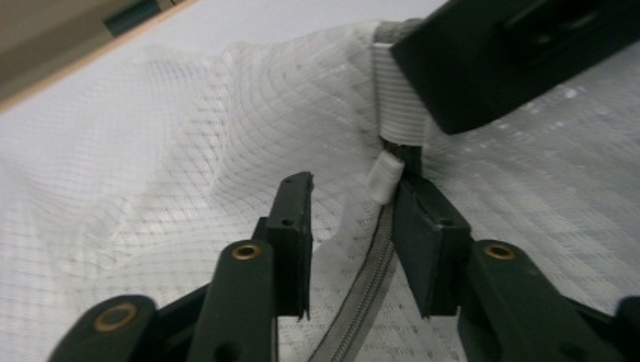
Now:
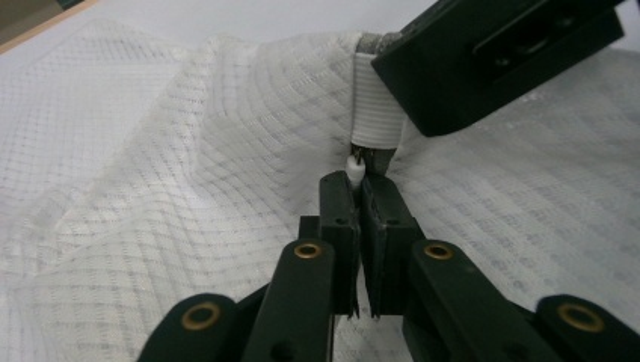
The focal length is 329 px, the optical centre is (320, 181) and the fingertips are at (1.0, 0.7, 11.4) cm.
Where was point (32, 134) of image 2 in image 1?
[87, 150]
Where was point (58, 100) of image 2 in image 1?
[109, 118]
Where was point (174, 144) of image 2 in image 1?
[206, 154]
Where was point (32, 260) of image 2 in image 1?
[92, 265]
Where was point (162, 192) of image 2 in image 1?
[200, 202]
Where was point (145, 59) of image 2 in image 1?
[186, 78]
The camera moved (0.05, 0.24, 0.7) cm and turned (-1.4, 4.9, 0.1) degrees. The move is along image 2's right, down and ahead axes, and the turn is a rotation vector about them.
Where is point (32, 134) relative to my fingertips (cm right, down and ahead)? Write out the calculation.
In image 1: (87, 150)
Lens distortion: small, but the point shifts too little to triangulate reliably
Estimated depth ~ 19.4 cm
Right of the camera ~ -17.2 cm
Down from the camera ~ -2.8 cm
From the fingertips = (right, down, depth) - fingertips = (-17.2, -2.8, 19.4) - (1.0, 0.7, 11.4) = (-18.2, -3.5, 8.0) cm
Is that point where the fingertips would close? no
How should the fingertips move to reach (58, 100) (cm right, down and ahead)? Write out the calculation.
In image 1: (109, 118)
Lens distortion: small
Corrected for the turn = (109, 118) rotated by (1.4, -4.9, -0.1) degrees = (65, 106)
Parallax in x = 65 - 58 = 7 px, too small to triangulate
Estimated depth ~ 21.4 cm
Right of the camera ~ -17.3 cm
Down from the camera ~ -5.3 cm
From the fingertips = (right, down, depth) - fingertips = (-17.3, -5.3, 21.4) - (1.0, 0.7, 11.4) = (-18.3, -6.0, 10.0) cm
Is that point where the fingertips would close? no
